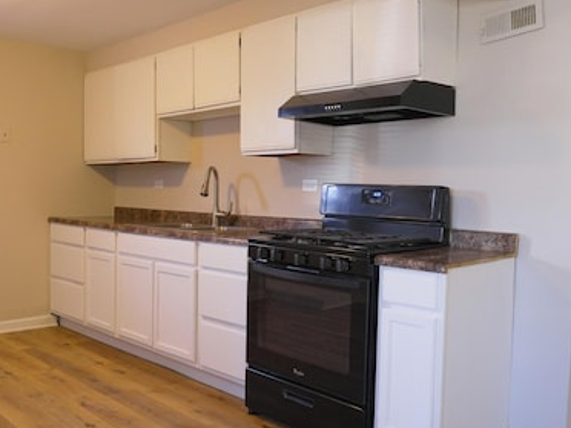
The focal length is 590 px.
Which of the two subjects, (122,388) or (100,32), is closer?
(122,388)

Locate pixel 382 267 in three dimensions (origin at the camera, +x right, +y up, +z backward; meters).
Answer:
(0.39, -0.22, -2.43)

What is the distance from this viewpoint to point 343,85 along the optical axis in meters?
2.90

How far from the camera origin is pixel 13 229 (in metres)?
4.59

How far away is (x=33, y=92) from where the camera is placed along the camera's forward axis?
467cm

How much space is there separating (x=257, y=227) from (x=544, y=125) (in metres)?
1.80

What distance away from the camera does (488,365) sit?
2.58 metres

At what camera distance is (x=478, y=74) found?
2796 mm

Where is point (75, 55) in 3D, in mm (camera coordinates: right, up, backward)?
(-1778, 1340, -4907)

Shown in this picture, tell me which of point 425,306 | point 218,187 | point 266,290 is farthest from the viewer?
point 218,187

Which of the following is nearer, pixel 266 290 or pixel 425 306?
pixel 425 306

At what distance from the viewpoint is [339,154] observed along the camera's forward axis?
131 inches

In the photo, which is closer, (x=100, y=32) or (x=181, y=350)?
(x=181, y=350)

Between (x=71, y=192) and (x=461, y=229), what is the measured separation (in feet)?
11.0

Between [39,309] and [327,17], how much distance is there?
11.0ft

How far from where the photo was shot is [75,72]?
4911mm

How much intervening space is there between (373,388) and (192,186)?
2.32 metres

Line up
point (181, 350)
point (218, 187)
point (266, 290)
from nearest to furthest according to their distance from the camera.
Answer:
1. point (266, 290)
2. point (181, 350)
3. point (218, 187)

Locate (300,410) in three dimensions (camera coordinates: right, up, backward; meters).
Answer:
(0.06, -0.90, -2.71)

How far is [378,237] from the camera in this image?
2899 millimetres

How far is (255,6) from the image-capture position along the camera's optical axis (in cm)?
357

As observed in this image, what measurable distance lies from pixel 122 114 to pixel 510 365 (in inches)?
125

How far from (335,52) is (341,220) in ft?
2.86
